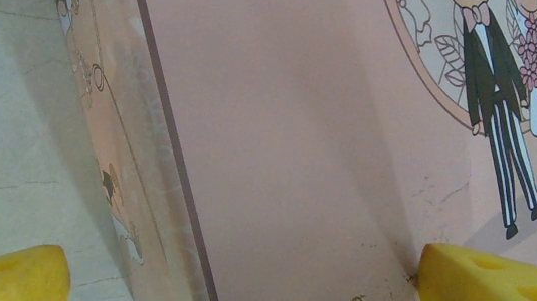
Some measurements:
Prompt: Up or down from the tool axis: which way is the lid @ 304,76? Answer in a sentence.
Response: In gripper coordinates, pointing straight at the lid @ 304,76 requires the gripper to move up.

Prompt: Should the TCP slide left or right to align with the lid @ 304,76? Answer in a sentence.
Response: For alignment with the lid @ 304,76, the direction of travel is right.

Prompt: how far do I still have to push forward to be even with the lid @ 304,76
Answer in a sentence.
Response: The fingertips would draw level with the lid @ 304,76 after a forward move of 0.007 metres.

